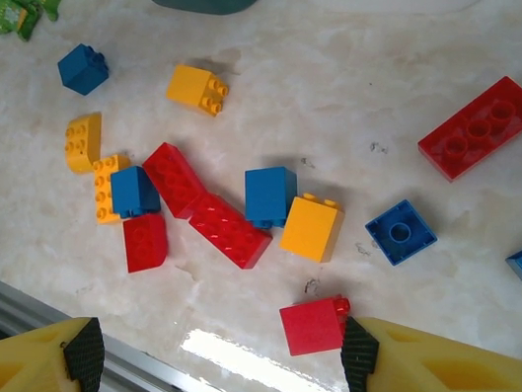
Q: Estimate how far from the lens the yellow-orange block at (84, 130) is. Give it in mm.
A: 402
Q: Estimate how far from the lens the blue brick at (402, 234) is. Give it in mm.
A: 250
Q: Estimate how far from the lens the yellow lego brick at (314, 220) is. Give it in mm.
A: 267
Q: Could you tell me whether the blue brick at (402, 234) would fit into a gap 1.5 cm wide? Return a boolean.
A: false
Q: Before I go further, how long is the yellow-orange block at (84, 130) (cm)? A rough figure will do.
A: 6
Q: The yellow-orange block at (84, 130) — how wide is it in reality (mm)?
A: 35
